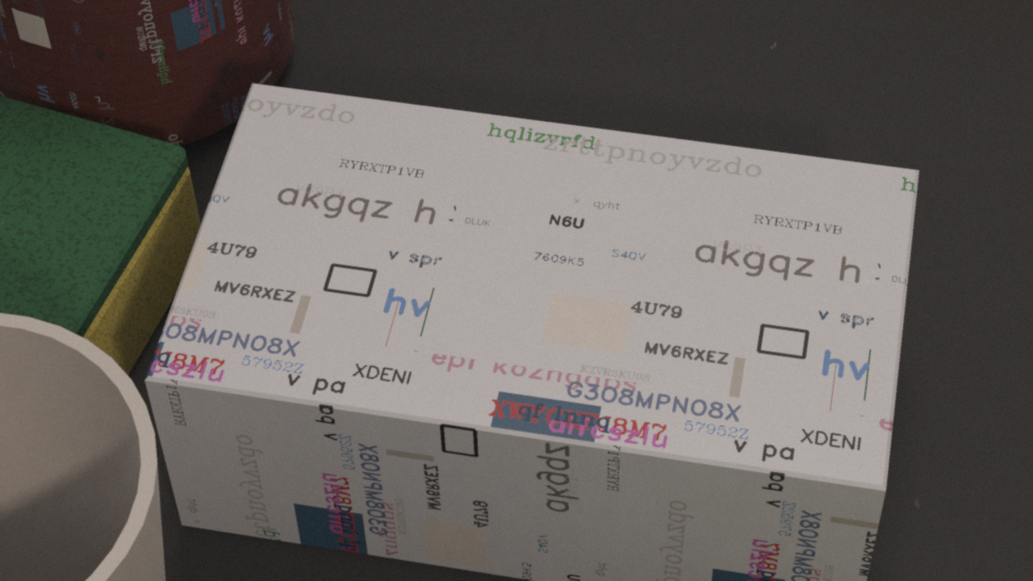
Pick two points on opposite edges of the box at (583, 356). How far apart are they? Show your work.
Real size: about 16.2 cm
Edge pixels: (172, 303), (895, 397)
Size in pixels = sqrt((895 - 172)^2 + (397 - 303)^2) = 729 px
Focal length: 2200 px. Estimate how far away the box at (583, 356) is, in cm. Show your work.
Depth = focal length * real size / size in pixels = 2200 * 16.2 / 729 = 48.9 cm
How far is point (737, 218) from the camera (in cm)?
50.9
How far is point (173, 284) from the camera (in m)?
0.571
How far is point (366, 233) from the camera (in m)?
0.508
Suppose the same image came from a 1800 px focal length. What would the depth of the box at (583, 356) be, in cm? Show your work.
Depth = focal length * real size / size in pixels = 1800 * 16.2 / 729 = 40.0 cm
